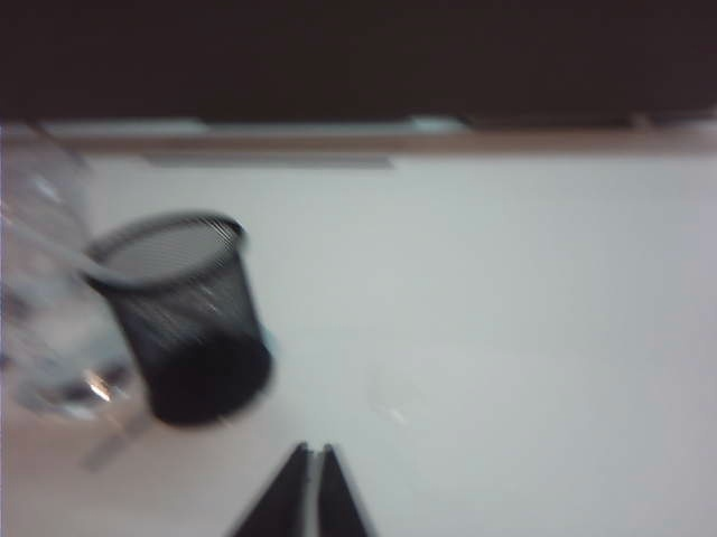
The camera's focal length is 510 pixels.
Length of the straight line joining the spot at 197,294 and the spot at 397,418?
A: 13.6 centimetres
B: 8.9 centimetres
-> A
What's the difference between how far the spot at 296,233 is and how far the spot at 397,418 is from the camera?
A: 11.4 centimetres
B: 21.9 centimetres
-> B
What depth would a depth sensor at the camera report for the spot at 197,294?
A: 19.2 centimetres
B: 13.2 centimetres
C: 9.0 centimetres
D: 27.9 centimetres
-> D
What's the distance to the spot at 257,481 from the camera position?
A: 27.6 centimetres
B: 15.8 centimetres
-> A
